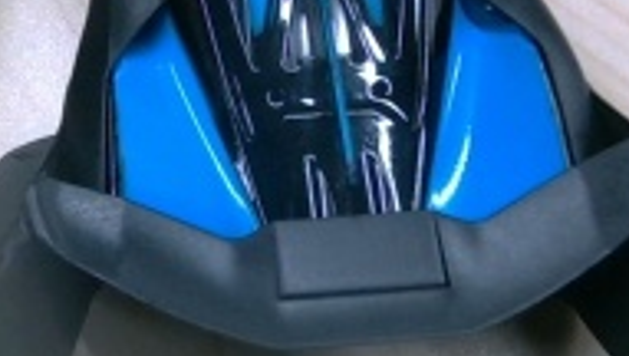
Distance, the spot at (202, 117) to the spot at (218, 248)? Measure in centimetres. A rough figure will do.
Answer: Going straight from the spot at (202, 117) to the spot at (218, 248) covers 3 centimetres.
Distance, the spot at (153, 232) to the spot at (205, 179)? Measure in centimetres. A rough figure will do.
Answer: Going straight from the spot at (153, 232) to the spot at (205, 179) covers 2 centimetres.
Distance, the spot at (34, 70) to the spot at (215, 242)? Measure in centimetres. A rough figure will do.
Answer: Going straight from the spot at (34, 70) to the spot at (215, 242) covers 7 centimetres.
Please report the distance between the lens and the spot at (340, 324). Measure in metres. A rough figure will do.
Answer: Along the camera's viewing axis, the spot at (340, 324) is 0.07 metres out.
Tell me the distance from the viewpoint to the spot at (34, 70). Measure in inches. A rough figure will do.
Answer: From where the picture was taken, the spot at (34, 70) is about 5 inches away.
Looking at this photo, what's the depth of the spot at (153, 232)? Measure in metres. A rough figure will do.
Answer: In camera coordinates, the spot at (153, 232) has a depth of 0.06 metres.
